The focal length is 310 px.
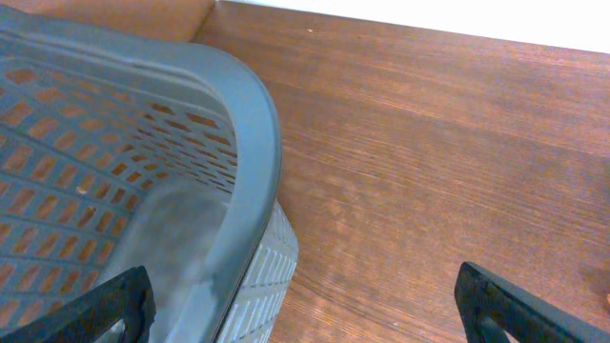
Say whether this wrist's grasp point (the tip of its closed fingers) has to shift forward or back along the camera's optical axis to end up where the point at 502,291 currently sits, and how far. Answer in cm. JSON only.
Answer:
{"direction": "back", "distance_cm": 2.1}

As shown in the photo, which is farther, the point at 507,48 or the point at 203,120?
the point at 507,48

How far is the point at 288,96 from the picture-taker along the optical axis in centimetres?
47.7

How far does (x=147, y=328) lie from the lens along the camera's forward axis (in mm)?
95

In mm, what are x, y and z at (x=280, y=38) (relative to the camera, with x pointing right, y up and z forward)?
(-44, 227, 523)

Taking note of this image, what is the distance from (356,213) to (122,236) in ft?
1.013

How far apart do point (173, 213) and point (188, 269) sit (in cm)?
7.9

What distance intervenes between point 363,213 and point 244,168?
283 millimetres

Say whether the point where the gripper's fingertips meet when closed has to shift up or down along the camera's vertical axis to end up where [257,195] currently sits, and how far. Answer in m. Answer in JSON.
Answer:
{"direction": "up", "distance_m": 0.024}

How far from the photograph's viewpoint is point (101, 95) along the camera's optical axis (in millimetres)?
236

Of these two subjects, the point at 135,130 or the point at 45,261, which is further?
the point at 45,261

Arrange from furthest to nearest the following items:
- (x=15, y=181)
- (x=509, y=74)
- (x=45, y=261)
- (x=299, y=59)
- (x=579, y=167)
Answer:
(x=299, y=59), (x=509, y=74), (x=579, y=167), (x=45, y=261), (x=15, y=181)

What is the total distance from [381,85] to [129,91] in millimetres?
342

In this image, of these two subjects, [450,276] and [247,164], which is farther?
[450,276]

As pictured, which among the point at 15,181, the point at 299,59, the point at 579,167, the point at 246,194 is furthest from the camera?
the point at 299,59

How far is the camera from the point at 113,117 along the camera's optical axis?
0.907 feet

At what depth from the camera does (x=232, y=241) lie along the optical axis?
121mm

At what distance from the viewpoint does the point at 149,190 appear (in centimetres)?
42.6

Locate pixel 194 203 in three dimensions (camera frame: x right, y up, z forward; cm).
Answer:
(-15.2, -4.2, 42.1)

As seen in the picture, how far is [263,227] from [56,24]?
0.198 m

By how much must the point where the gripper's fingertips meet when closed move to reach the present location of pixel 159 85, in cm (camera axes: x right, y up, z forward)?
(-8.5, 8.5, 8.5)

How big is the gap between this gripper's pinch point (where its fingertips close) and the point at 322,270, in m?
0.294

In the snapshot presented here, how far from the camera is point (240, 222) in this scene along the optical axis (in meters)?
0.122

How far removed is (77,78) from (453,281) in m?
0.399

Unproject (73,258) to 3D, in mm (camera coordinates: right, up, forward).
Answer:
(-263, -97, 345)

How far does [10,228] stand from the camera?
0.279 meters

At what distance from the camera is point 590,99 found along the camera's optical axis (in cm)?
38.2
